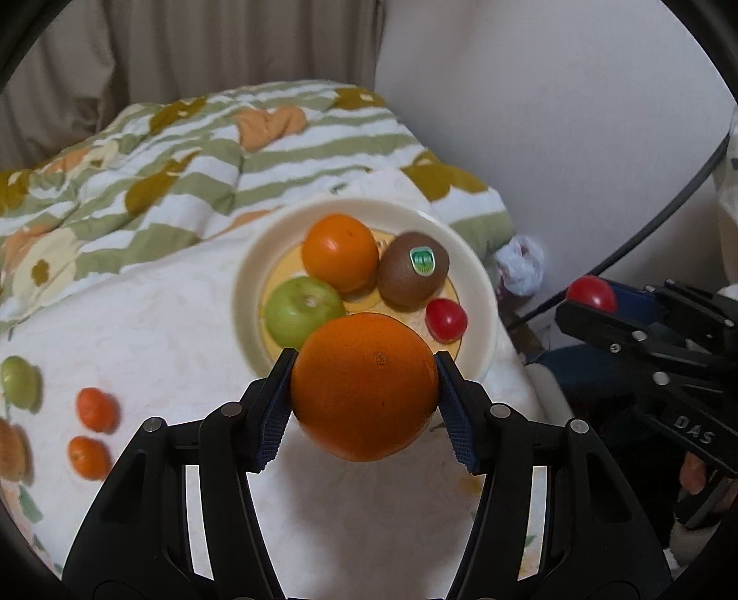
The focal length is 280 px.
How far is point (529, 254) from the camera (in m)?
0.638
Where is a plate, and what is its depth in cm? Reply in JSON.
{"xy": [467, 282], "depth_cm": 22.8}
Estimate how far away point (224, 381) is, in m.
0.178
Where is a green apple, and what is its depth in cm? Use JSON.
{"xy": [303, 303], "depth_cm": 16.3}
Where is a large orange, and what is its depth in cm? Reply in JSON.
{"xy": [365, 375], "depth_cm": 8.5}
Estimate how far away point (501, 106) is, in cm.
58.0
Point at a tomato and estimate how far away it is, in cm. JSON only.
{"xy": [447, 321], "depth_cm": 19.9}
